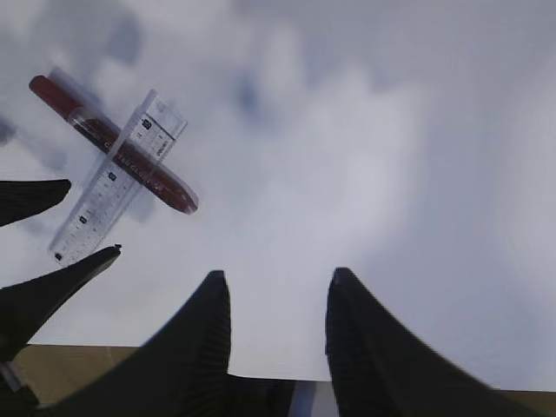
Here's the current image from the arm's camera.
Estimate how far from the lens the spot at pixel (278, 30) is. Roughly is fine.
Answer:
231 mm
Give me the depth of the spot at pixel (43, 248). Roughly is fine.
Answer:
333 mm
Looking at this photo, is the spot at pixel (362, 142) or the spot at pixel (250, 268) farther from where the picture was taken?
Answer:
the spot at pixel (250, 268)
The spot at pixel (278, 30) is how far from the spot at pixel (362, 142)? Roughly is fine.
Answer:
76 mm
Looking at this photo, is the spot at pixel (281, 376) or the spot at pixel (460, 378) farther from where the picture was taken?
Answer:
the spot at pixel (281, 376)
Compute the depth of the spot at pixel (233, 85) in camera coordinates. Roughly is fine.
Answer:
248 mm
